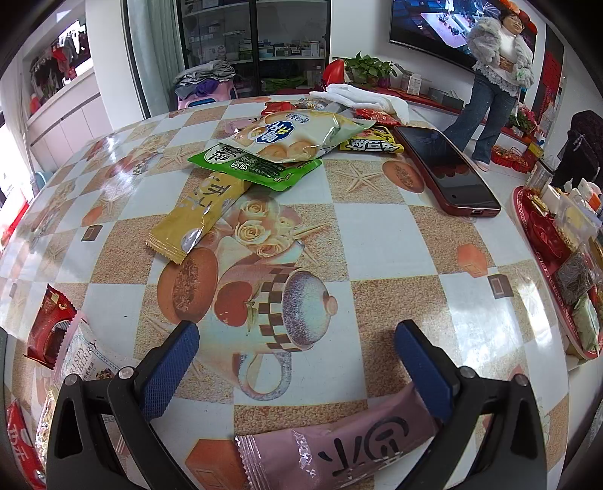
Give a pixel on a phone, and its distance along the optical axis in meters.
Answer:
(449, 170), 0.159 meters

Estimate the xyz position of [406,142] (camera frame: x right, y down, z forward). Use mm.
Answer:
(103, -107, 182)

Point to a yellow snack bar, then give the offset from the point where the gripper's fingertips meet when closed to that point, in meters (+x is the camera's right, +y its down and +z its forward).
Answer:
(200,215), offset (-0.056, -0.059, -0.005)

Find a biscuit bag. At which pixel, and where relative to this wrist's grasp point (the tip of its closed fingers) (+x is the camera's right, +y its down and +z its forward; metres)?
(298,138), offset (0.001, -0.122, 0.025)

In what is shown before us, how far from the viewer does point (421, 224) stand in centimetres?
13.4

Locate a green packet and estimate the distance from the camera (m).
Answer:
[256,166], 0.151 m

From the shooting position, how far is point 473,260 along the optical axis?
0.12 metres

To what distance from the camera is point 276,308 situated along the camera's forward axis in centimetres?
10.2

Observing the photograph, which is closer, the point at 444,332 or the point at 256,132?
the point at 444,332

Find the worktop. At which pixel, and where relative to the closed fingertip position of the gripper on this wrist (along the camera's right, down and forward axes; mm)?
[377, 241], offset (46, -43, -6)

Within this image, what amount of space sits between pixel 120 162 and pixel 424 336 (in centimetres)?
31.8

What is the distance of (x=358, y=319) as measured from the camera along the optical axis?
9.8 centimetres

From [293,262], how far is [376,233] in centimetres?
5.2

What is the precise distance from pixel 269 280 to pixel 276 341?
0.100ft

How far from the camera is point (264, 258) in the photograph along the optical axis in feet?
0.39

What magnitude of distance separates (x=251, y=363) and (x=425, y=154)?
208 millimetres

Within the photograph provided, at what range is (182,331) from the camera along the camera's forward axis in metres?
0.08

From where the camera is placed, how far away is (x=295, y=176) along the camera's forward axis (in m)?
0.14

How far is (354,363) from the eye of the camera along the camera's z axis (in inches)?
3.41

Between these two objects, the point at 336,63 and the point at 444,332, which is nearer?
the point at 444,332

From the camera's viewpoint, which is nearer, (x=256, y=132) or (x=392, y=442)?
(x=392, y=442)

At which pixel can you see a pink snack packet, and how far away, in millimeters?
(339, 449), 64 millimeters

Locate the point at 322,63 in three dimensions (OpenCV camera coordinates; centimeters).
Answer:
(15.3, -116.2, 102.7)
